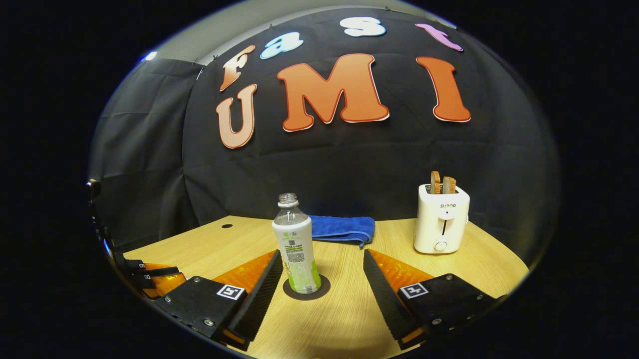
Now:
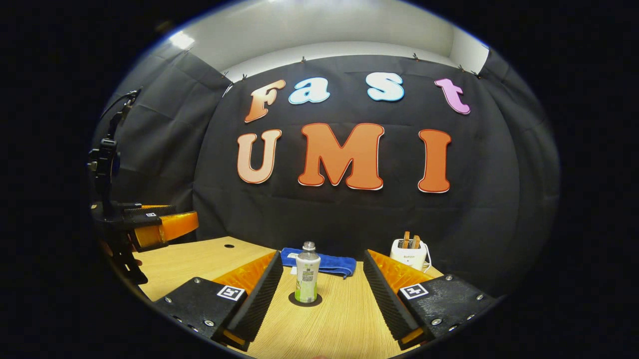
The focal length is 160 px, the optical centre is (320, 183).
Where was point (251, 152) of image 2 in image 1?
[230, 116]
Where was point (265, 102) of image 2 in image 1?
[237, 67]
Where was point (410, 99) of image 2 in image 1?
[394, 34]
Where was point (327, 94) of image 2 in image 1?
[301, 42]
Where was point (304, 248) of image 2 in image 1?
[280, 205]
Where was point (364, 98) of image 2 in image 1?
[342, 36]
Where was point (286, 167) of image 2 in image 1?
[267, 117]
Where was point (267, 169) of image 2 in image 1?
[249, 126]
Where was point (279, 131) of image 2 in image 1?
[254, 85]
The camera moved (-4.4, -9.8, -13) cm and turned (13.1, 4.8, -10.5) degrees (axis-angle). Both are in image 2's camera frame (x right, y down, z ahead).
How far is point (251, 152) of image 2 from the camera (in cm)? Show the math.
In image 1: (230, 116)
Lens distortion: too large to triangulate
Depth ~ 73.2 cm
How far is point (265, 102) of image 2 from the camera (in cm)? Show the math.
In image 1: (237, 67)
Lens distortion: too large to triangulate
Depth ~ 79.9 cm
